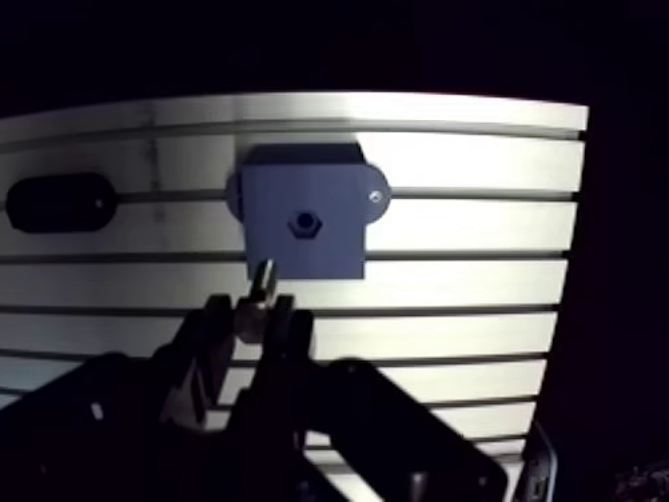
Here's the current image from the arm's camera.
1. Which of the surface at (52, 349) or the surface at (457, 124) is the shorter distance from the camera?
The surface at (457, 124).
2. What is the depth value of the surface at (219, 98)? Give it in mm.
About 345 millimetres.
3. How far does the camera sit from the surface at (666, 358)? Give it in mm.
About 1618 millimetres.
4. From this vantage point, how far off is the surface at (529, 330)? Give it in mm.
About 421 millimetres.
